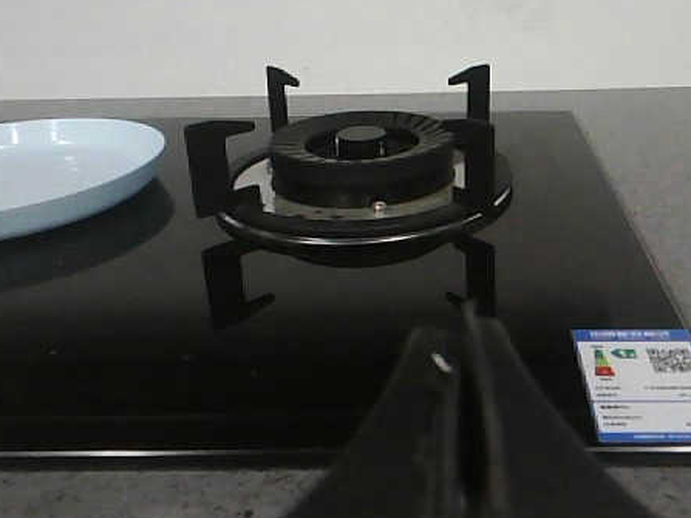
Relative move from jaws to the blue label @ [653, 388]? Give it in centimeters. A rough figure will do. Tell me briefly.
Travel 7 centimeters right, 9 centimeters down and 12 centimeters forward.
